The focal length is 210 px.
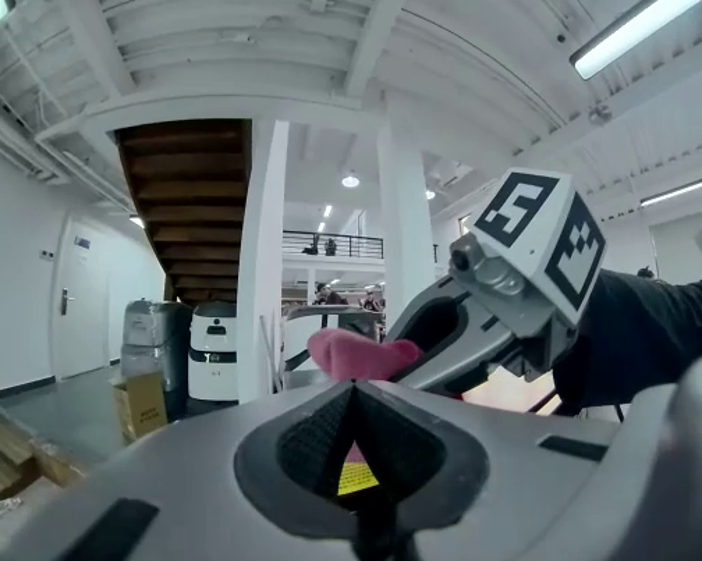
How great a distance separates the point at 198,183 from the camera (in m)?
1.665

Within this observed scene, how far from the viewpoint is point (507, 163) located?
1732mm

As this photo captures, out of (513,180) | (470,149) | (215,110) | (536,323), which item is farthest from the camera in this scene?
(470,149)

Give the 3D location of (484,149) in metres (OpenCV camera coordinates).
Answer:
(1.262, -1.238, 1.606)

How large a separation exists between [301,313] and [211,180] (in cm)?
159.6

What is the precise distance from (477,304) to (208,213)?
243.3 centimetres

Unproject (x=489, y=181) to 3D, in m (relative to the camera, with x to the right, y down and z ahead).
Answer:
(3.836, -2.730, 4.894)

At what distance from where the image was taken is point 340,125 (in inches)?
53.05

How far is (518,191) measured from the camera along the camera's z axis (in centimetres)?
11.1

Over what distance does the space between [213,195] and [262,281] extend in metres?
1.145

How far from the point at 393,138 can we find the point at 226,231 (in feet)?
6.329

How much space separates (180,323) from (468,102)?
3.352m

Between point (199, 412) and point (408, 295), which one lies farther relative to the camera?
point (199, 412)

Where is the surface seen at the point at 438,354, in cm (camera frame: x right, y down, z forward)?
(5.9, 5.0, 13.3)

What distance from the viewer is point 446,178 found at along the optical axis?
5.603 meters

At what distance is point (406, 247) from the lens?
3.736 feet

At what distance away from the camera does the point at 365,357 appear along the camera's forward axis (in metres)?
0.144

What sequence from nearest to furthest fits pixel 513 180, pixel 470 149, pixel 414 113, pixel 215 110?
pixel 513 180 < pixel 215 110 < pixel 414 113 < pixel 470 149

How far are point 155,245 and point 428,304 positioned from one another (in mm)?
3034

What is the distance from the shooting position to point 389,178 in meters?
1.284

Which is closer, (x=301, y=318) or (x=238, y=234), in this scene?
(x=301, y=318)

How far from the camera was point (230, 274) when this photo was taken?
2454 millimetres

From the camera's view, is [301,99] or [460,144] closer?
[301,99]
